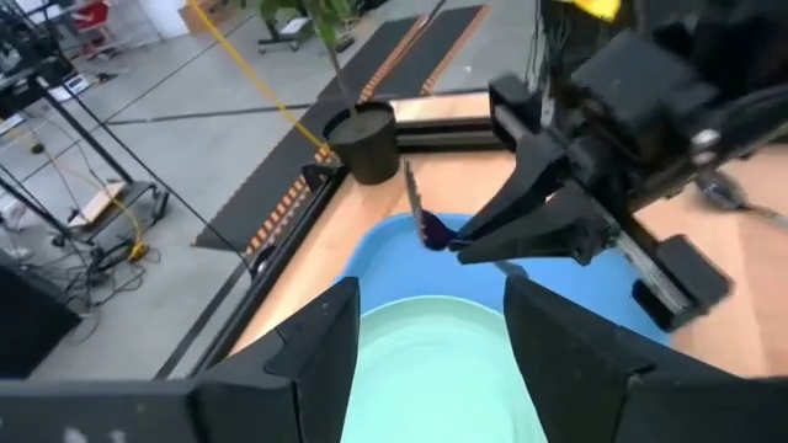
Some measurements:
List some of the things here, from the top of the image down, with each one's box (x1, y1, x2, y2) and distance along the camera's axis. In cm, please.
potted plant: [257, 0, 400, 185]; 59.1 cm
red chair: [71, 0, 117, 58]; 515.2 cm
black metal cart: [257, 2, 355, 54]; 429.2 cm
black cable cover mat: [195, 6, 481, 250]; 225.3 cm
black cable cover mat: [156, 12, 478, 379]; 64.2 cm
black metal cart: [0, 58, 169, 249]; 270.1 cm

